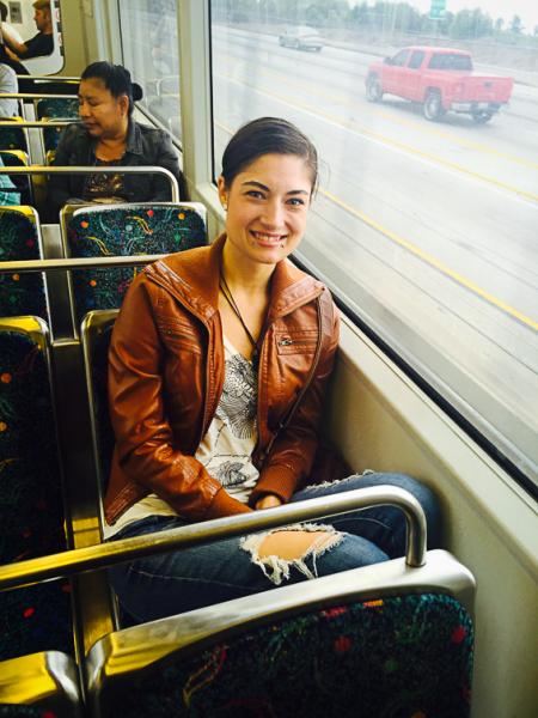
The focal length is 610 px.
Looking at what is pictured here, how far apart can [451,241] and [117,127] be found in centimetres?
174

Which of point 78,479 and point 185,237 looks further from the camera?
point 185,237

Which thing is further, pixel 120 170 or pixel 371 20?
pixel 120 170

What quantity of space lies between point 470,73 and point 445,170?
19cm

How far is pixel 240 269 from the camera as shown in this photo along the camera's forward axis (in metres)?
1.25

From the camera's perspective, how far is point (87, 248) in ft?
5.87

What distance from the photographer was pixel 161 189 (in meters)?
2.57

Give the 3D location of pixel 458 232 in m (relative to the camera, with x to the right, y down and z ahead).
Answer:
(0.40, -0.27, 1.29)

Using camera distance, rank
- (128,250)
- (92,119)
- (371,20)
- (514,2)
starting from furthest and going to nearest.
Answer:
(92,119) → (128,250) → (371,20) → (514,2)

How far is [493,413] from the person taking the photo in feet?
3.83

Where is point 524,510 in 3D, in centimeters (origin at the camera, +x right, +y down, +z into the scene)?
(40, 23, 94)

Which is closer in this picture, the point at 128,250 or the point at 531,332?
the point at 531,332

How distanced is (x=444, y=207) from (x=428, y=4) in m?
0.40

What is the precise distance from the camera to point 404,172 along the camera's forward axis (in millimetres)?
1448

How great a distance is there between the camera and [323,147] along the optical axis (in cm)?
183

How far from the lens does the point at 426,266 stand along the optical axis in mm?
1432

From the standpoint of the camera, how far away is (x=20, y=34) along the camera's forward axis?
240 inches

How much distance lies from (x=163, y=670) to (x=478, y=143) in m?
1.07

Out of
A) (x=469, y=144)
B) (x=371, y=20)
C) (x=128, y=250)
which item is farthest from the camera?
(x=128, y=250)

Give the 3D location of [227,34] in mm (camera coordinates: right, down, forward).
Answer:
(-179, -1406, 2639)

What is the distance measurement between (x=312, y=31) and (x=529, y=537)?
1.54 metres

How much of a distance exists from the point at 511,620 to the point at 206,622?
1.82 feet

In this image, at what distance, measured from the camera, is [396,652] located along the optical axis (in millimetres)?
651
